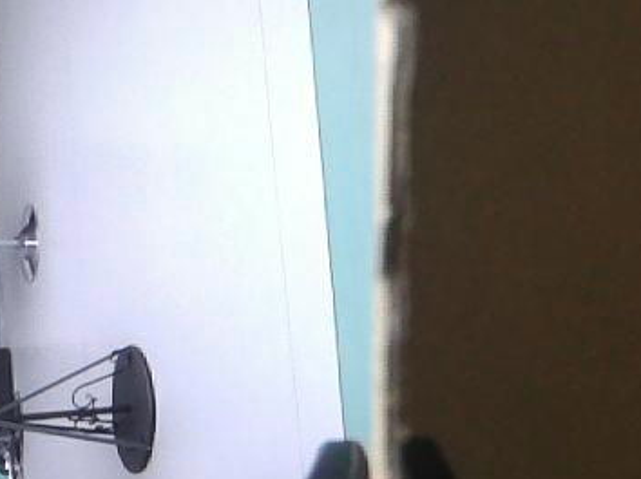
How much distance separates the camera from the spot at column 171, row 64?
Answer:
347.2 centimeters
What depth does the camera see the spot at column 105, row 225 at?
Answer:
401.7 centimeters
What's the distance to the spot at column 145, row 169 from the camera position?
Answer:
365.5 centimeters
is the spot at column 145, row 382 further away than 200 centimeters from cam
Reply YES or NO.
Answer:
YES
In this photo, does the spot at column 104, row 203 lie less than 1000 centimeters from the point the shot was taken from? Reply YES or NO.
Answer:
YES
